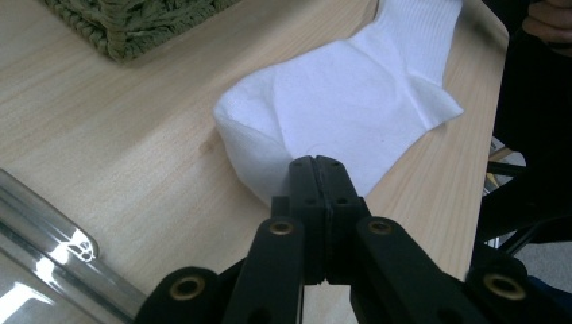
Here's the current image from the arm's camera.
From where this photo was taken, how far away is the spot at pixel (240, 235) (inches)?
4.6 inches from the camera.
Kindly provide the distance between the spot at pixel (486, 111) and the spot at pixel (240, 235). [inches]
Approximately 9.6 inches.
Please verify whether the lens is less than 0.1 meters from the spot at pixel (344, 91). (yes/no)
No
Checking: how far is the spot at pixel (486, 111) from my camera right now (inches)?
Maybe 9.9 inches.
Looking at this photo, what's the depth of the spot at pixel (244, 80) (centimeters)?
Maybe 13.8 centimeters.
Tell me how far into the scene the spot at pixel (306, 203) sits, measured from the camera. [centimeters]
Around 7.7 centimeters.
